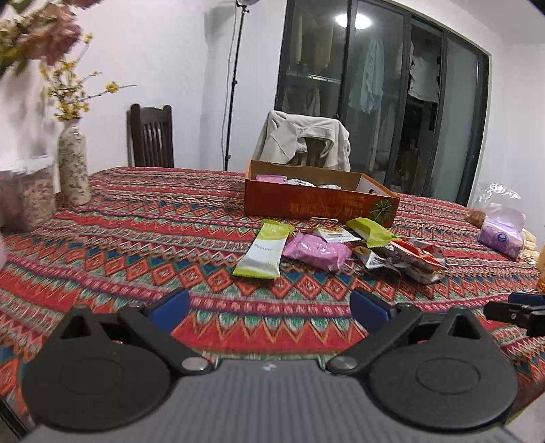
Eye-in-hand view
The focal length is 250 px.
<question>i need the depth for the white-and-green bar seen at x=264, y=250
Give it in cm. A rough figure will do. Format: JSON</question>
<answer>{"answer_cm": 33}</answer>
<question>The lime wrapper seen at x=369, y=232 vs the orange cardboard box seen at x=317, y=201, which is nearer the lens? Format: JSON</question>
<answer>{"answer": "lime wrapper"}</answer>
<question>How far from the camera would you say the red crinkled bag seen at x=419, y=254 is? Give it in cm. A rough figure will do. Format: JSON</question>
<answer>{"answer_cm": 31}</answer>
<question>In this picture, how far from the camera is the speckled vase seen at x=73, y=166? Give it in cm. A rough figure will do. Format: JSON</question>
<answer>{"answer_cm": 40}</answer>
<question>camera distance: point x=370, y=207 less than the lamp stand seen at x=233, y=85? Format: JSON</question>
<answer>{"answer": true}</answer>
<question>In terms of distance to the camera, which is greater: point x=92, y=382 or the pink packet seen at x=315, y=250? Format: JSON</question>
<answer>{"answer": "pink packet seen at x=315, y=250"}</answer>
